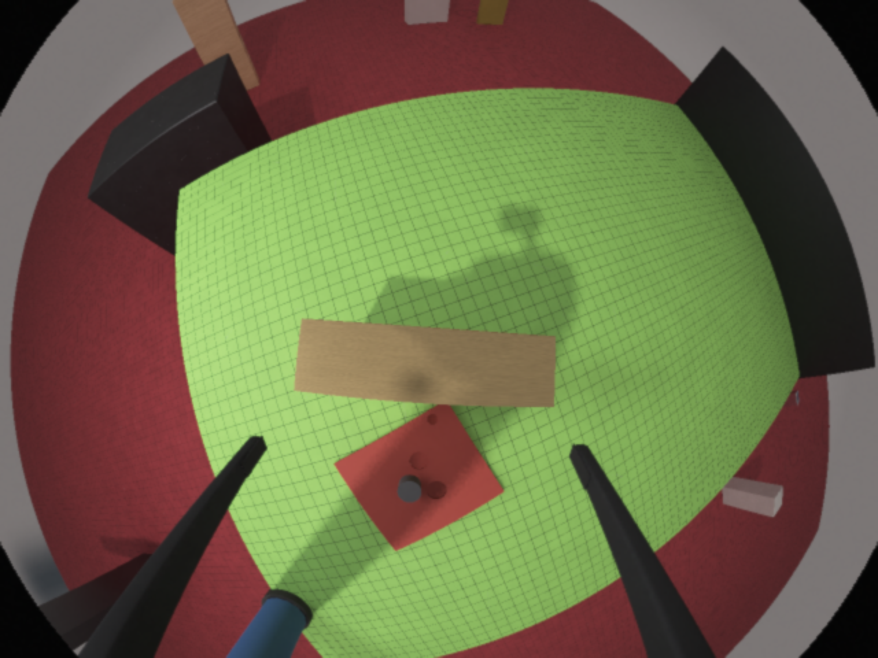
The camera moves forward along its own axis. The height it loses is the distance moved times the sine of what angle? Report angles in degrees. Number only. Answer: 79
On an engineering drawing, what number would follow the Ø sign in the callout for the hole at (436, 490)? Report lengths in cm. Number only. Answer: 2.7
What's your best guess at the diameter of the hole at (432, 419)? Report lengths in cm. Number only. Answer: 1.4
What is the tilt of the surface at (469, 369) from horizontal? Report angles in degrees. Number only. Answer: 0
